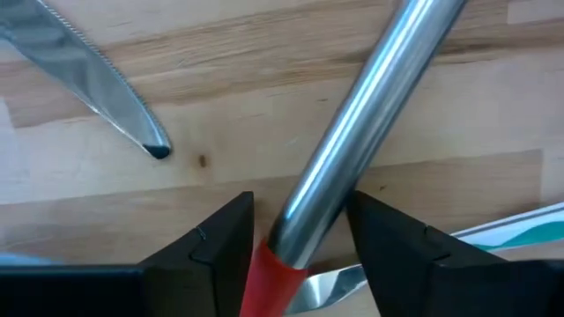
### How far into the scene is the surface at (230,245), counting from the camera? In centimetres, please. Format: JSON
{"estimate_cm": 7.0}

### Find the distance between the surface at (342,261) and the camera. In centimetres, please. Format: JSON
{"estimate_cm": 11.5}

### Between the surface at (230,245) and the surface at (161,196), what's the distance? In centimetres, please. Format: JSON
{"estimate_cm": 5.6}

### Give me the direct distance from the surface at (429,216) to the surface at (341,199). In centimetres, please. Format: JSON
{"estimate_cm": 3.7}

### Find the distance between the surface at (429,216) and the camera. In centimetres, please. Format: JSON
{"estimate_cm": 10.8}

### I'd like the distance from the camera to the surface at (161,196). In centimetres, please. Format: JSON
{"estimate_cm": 11.3}

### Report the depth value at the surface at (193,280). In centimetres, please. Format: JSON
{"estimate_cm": 4.9}

